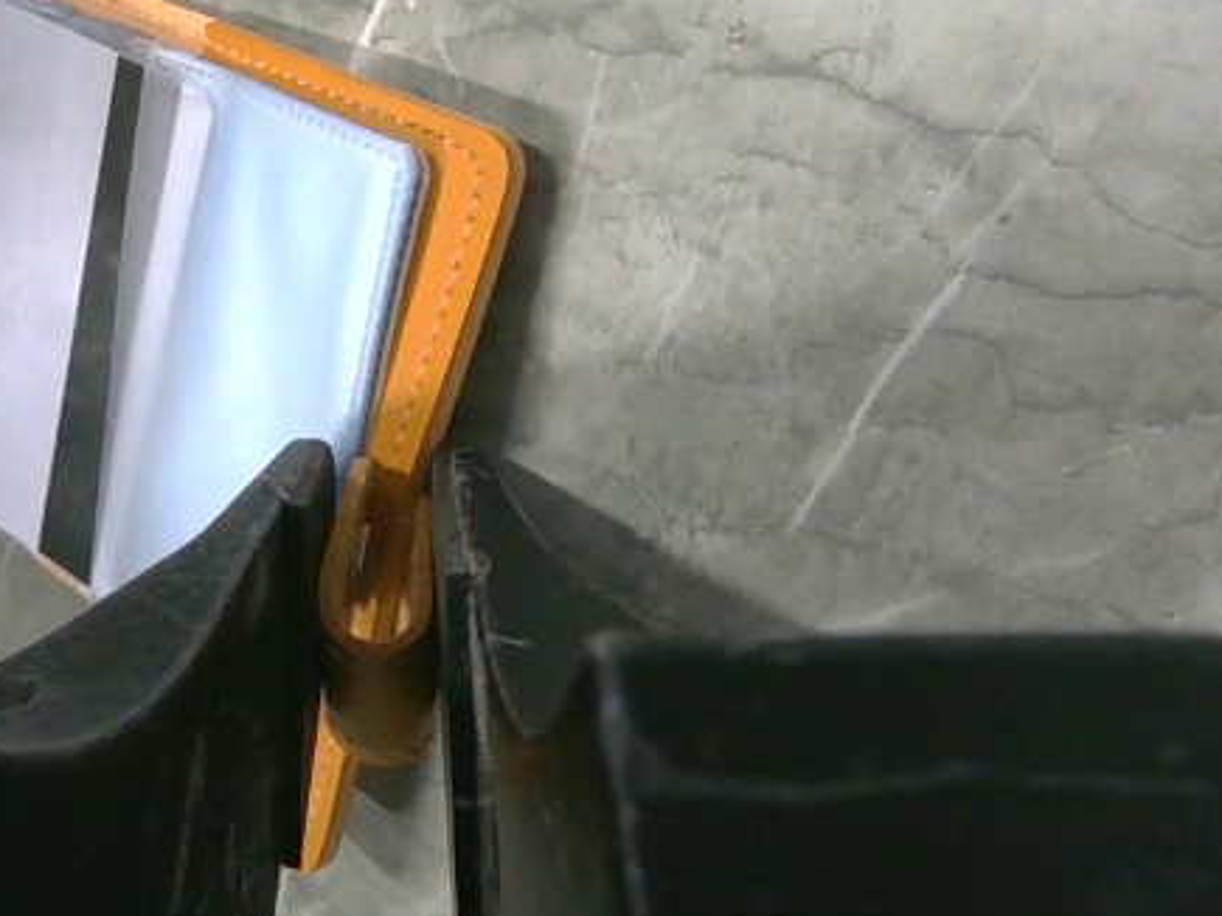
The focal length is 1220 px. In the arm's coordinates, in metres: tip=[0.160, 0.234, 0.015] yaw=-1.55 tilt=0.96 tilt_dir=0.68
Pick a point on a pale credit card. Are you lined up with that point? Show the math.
Pale credit card: at (7, 273)
Spot straight below the gripper: (385, 475)
Error right in the picture ≈ -0.084 m
Error up in the picture ≈ 0.019 m
Picture right, in the arm's axes = (cos(yaw), sin(yaw)) = (cos(-1.55), sin(-1.55)) = (0.021, -1.000)
Picture up, in the arm's axes = (-sin(yaw), cos(yaw)) = (1.000, 0.021)
Move = error right × picture right + error up × picture up = -0.084 × (0.021, -1.000) + 0.019 × (1.000, 0.021) = (0.017, 0.084) m
Goal = tip + move = (0.160, 0.234) + (0.017, 0.084) = (0.177, 0.318) m
Length of the move = √(0.017² + 0.084²) = 0.086 m
Lined up (within 0.02 m)? 0.086 ≥ 0.02, so no
